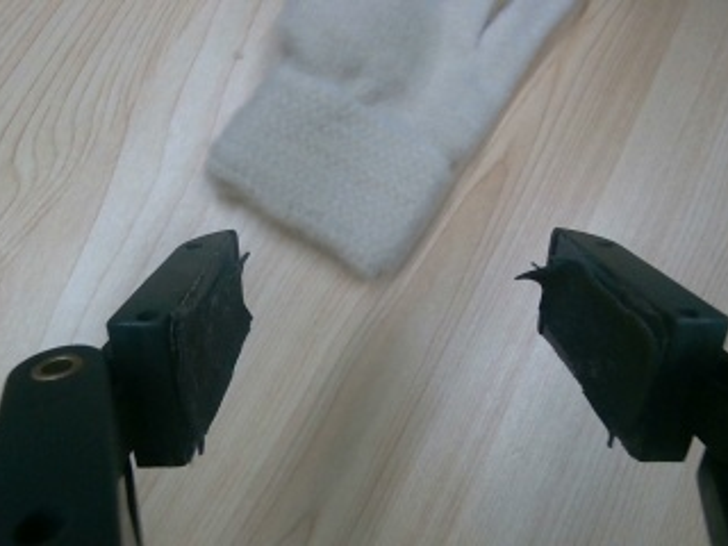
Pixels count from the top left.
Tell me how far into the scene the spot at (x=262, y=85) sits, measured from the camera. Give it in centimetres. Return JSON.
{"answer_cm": 17.5}
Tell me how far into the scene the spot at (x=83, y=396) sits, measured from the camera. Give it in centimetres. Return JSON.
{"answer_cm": 6.4}
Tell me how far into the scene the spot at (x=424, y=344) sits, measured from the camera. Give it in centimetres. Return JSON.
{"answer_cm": 17.2}
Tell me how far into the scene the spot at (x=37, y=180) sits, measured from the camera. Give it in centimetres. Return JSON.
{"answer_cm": 18.2}
